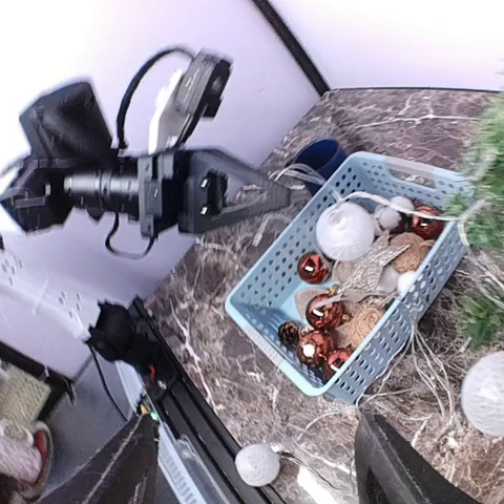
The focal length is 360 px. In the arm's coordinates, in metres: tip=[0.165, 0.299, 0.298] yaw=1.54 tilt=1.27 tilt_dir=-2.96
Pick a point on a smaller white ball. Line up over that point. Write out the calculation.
Smaller white ball: pixel (256, 461)
Where the gripper would land: (427, 481)
Error right in the image: about -0.175 m
Error up in the image: about 0.049 m
Image right, in the arm's axes = (cos(yaw), sin(yaw)) = (cos(1.54), sin(1.54)) = (0.031, 1.000)
Image up, in the arm's axes = (-sin(yaw), cos(yaw)) = (-1.000, 0.031)
Move = error right * image right + error up * image up = -0.175 * (0.031, 1.000) + 0.049 * (-1.000, 0.031) = (-0.054, -0.173) m
New position = tip + move = (0.165, 0.299) + (-0.054, -0.173) = (0.111, 0.126) m
Distance to move = sqrt((-0.054)^2 + (-0.173)^2) = 0.181 m
Already lined up (within 0.02 m)? 0.181 >= 0.02, so no
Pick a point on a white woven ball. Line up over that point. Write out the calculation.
White woven ball: pixel (344, 228)
Where the gripper would land: (427, 481)
Error right in the image: about 0.009 m (as if seen from straight overhead; perspective puts the point's pixel left of the landing spot)
Error up in the image: about 0.185 m
Image right, in the arm's axes = (cos(yaw), sin(yaw)) = (cos(1.54), sin(1.54)) = (0.031, 1.000)
Image up, in the arm's axes = (-sin(yaw), cos(yaw)) = (-1.000, 0.031)
Move = error right * image right + error up * image up = 0.009 * (0.031, 1.000) + 0.185 * (-1.000, 0.031) = (-0.185, 0.015) m
New position = tip + move = (0.165, 0.299) + (-0.185, 0.015) = (-0.020, 0.314) m
Distance to move = sqrt((-0.185)^2 + 0.015^2) = 0.186 m
Already lined up (within 0.02 m)? 0.186 >= 0.02, so no
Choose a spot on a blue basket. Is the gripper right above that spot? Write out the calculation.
Blue basket: pixel (260, 303)
Where the gripper would land: (427, 481)
Error right in the image: about -0.168 m
Error up in the image: about 0.267 m
Image right, in the arm's axes = (cos(yaw), sin(yaw)) = (cos(1.54), sin(1.54)) = (0.031, 1.000)
Image up, in the arm's axes = (-sin(yaw), cos(yaw)) = (-1.000, 0.031)
Move = error right * image right + error up * image up = -0.168 * (0.031, 1.000) + 0.267 * (-1.000, 0.031) = (-0.272, -0.160) m
New position = tip + move = (0.165, 0.299) + (-0.272, -0.160) = (-0.107, 0.139) m
Distance to move = sqrt((-0.272)^2 + (-0.160)^2) = 0.316 m
Lined up (within 0.02 m)? 0.316 >= 0.02, so no
